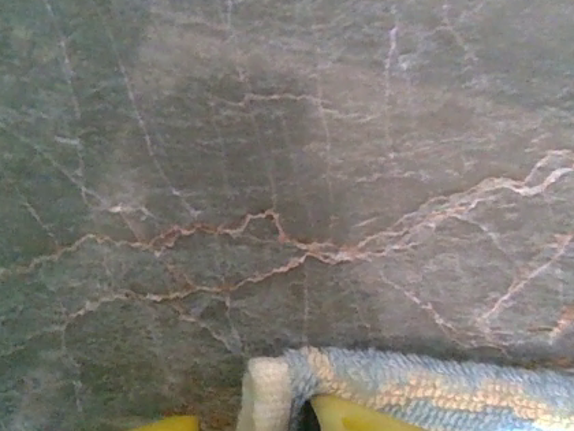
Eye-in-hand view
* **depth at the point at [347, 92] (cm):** 9
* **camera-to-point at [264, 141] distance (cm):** 9
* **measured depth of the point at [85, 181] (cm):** 8
